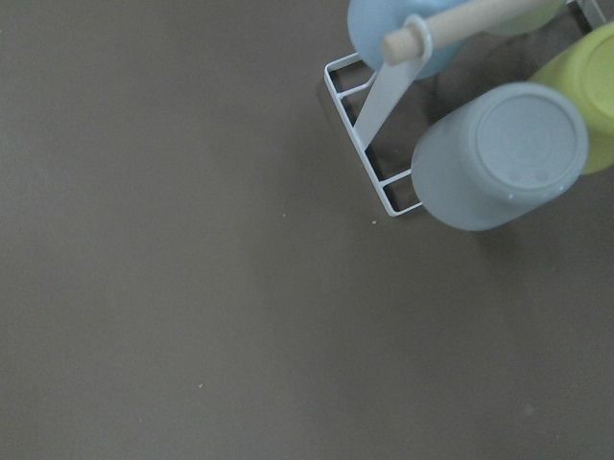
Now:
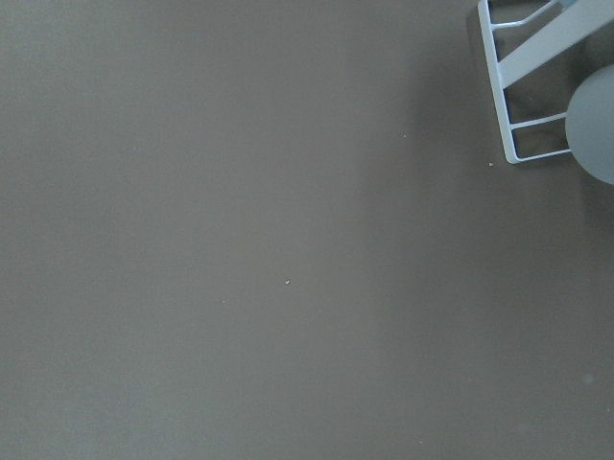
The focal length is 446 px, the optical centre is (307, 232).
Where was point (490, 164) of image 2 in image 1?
[373, 222]
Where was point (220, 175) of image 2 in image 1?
[112, 297]
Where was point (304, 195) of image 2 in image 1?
[199, 295]
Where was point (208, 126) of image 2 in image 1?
[91, 251]
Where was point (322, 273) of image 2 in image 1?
[234, 369]
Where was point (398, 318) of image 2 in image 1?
[321, 396]
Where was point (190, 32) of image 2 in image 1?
[56, 166]
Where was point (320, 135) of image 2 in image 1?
[202, 234]
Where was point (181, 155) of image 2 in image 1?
[70, 286]
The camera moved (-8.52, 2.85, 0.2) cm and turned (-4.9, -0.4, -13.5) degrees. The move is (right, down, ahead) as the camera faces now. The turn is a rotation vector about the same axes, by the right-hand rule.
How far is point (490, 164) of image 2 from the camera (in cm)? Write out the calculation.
Same point in image 1: (373, 222)
Lens distortion: small
With the camera's turn undone = (373, 222) rotated by (4.9, 0.4, 13.5) degrees = (381, 200)
Parallax in x = 381 − 490 = -109 px
Pixels from centre = 381 − 307 = 74 px
Depth = (focal length × move right − pixels from centre × move ahead) ÷ parallax = (446 × (-8.52) − 74 × 0.2) ÷ (-109) = (-3799.92 − 14.8) ÷ (-109) = -3814.72 ÷ (-109) = 35.0 cm
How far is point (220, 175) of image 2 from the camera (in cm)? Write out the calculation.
Same point in image 1: (112, 297)
Lens distortion: small
With the camera's turn undone = (112, 297) rotated by (4.9, 0.4, 13.5) degrees = (111, 212)
Parallax in x = 111 − 220 = -109 px
Pixels from centre = 111 − 307 = -196 px
Depth = (focal length × move right − pixels from centre × move ahead) ÷ parallax = (446 × (-8.52) − (-196) × 0.2) ÷ (-109) = (-3799.92 − (-39.2)) ÷ (-109) = -3760.72 ÷ (-109) = 34.5 cm
